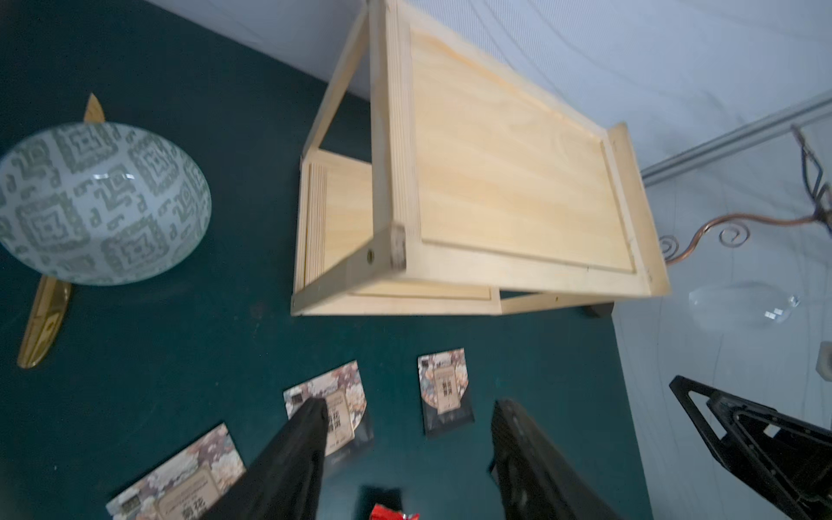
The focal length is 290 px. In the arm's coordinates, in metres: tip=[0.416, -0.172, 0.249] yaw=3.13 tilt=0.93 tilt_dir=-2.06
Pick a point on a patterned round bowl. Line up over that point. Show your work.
Patterned round bowl: at (99, 203)
Spot straight below the gripper: (283, 374)
Gap right in the image ≈ -0.162 m
Gap up in the image ≈ 0.130 m
Image right, in the arm's axes = (cos(yaw), sin(yaw)) = (cos(3.13), sin(3.13)) = (-1.000, 0.012)
Image up, in the arm's axes = (-sin(yaw), cos(yaw)) = (-0.012, -1.000)
Move = gap right × image right + gap up × image up = -0.162 × (-1.000, 0.012) + 0.130 × (-0.012, -1.000) = (0.160, -0.132) m
Goal = tip + move = (0.416, -0.172) + (0.160, -0.132) = (0.576, -0.304) m
Distance to move = √(0.160² + (-0.132)²) = 0.207 m
Lined up to begin with (within 0.02 m)? 0.207 ≥ 0.02, so no
